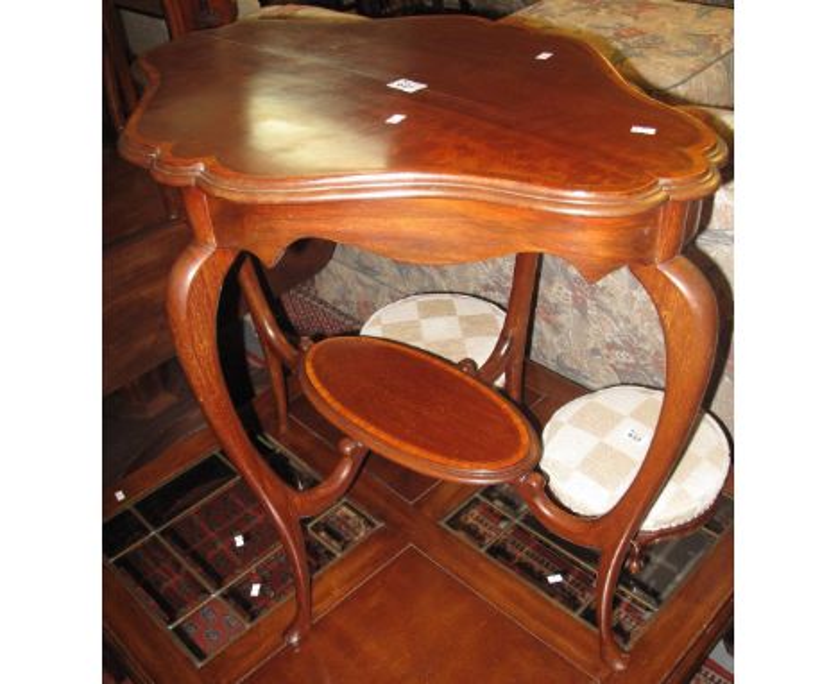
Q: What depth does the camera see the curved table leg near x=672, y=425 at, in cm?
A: 151.8 centimetres
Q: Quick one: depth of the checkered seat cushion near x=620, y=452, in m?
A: 1.772 metres
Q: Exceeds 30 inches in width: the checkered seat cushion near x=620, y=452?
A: no
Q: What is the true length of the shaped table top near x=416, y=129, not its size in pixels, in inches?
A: 30.8 inches
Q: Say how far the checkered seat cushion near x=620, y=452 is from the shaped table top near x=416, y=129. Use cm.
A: 62.4 centimetres
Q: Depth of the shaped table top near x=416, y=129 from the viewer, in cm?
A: 148.6 centimetres
